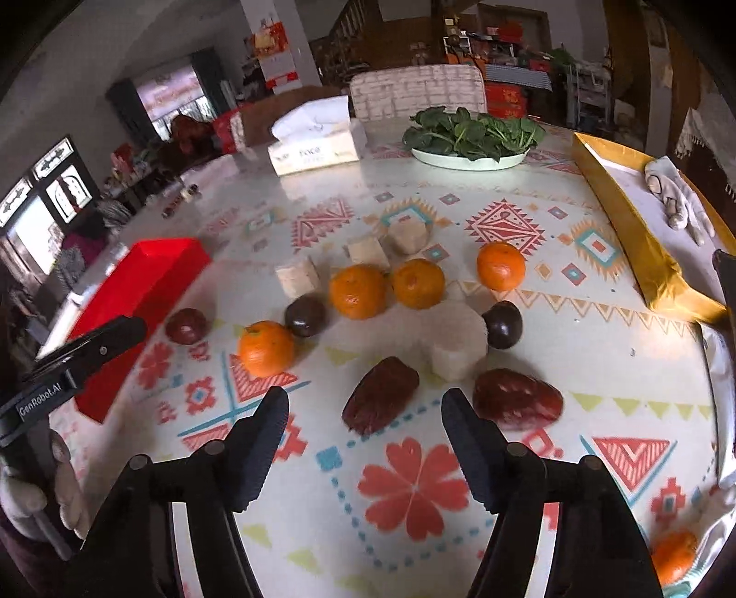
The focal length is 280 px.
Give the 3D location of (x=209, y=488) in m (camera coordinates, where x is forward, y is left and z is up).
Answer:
(0.056, 0.041, -0.045)

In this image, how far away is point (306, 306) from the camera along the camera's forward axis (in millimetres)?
178

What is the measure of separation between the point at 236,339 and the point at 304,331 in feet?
0.23

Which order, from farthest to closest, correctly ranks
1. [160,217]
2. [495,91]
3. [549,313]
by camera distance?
[495,91] → [160,217] → [549,313]

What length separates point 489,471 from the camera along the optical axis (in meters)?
0.07

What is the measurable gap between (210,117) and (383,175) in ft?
21.39

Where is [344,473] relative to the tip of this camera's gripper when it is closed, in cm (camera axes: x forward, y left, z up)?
(0.1, 1.1, -4.4)

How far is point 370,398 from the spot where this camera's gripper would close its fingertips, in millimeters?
8

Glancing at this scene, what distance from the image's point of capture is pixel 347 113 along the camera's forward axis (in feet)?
1.12

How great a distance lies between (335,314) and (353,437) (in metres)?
0.09

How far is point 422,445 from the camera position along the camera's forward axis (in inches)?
5.18

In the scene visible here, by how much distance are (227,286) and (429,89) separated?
81.0 cm

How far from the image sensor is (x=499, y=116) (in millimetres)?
1494

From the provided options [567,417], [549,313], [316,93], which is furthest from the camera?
[316,93]

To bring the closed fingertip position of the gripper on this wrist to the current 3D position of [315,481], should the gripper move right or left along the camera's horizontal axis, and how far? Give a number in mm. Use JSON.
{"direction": "left", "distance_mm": 26}

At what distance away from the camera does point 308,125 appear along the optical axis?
1.188 feet

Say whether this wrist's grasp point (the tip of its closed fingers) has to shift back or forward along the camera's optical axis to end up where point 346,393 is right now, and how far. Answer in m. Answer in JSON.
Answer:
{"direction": "forward", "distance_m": 0.030}

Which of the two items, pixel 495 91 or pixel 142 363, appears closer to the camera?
pixel 142 363

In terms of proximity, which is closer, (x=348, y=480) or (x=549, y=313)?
(x=348, y=480)

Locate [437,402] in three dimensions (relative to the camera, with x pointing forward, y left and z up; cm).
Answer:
(14.4, -4.0, -4.5)

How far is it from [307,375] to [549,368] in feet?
0.48

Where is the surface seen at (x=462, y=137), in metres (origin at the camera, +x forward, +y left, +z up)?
(0.274, -0.118, 0.216)

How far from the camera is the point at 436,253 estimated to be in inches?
8.46

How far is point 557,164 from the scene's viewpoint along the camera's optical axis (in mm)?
280

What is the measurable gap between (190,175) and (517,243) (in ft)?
3.35

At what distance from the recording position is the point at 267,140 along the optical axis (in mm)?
838
